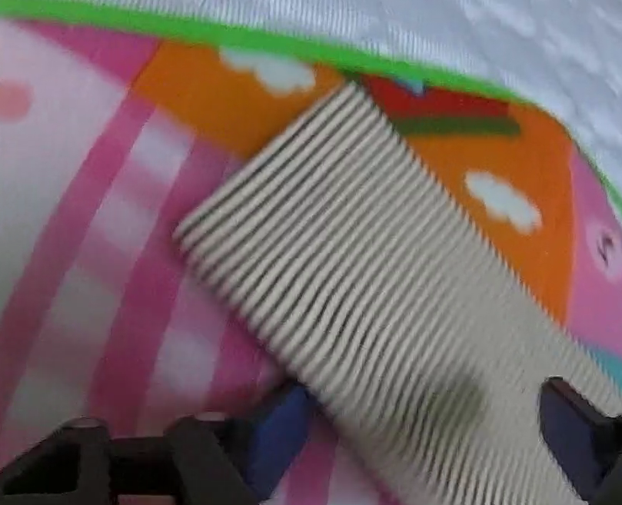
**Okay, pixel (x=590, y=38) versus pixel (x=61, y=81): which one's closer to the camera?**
pixel (x=61, y=81)

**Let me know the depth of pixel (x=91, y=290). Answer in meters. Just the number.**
0.132

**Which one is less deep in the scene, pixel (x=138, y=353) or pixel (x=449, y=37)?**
pixel (x=138, y=353)

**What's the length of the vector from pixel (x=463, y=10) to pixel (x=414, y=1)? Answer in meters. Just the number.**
0.039

